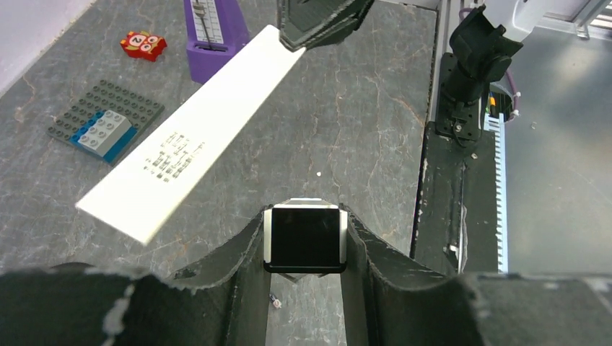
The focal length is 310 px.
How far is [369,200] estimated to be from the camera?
1.515 ft

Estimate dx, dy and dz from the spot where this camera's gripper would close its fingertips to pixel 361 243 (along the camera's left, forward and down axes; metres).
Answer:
(-0.018, -0.053, 0.002)

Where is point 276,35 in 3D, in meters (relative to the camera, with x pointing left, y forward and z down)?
(0.022, 0.194, -0.086)

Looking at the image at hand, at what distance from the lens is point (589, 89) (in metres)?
0.587

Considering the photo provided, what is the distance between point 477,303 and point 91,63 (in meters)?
0.712

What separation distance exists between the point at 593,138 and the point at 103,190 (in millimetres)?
705

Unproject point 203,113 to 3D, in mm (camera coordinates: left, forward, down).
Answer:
(51, 147, -28)

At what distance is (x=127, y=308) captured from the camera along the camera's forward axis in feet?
0.112

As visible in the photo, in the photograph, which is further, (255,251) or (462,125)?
(462,125)

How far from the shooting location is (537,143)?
52.0 centimetres

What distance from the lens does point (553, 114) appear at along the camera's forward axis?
0.552 meters

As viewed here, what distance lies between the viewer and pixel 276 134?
510 millimetres

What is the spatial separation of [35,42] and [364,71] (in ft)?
2.032

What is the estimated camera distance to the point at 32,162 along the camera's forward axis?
466 millimetres

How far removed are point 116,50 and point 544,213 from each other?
0.787m

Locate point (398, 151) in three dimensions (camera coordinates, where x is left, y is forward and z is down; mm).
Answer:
(-141, 504, -35)

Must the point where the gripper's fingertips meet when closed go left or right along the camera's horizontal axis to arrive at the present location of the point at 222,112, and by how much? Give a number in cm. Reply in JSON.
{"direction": "left", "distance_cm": 4.1}

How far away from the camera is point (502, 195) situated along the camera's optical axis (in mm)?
471

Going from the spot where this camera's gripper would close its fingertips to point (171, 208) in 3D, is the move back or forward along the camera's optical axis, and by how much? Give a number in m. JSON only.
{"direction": "back", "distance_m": 0.027}

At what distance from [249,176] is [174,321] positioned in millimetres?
433

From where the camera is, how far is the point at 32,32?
57.2 centimetres

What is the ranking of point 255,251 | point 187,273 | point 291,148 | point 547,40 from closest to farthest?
point 187,273 < point 255,251 < point 291,148 < point 547,40

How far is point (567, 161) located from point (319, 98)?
1.395 ft

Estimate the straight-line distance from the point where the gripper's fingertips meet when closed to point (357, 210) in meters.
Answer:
0.314

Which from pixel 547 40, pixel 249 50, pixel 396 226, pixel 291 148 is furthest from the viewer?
pixel 547 40

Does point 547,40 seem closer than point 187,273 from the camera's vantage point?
No
